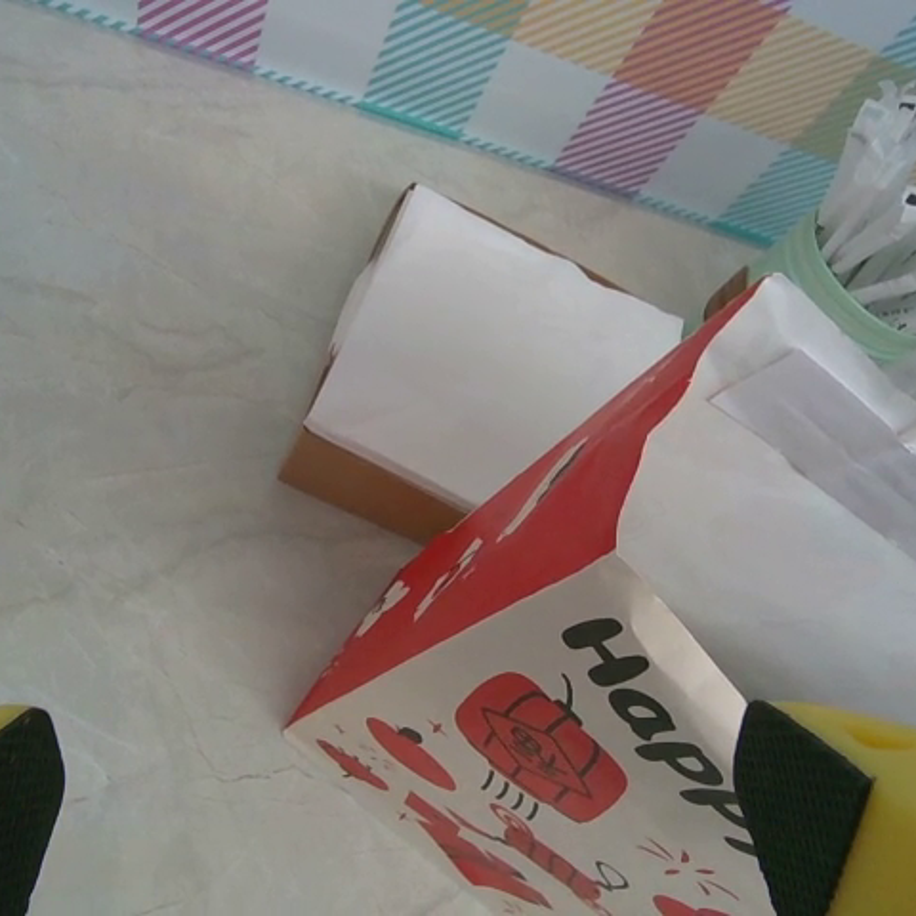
- Is 10 cm more than the distance from the fingertips to the flat folded white packet located at (888, 470)? Format: JSON
- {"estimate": false}
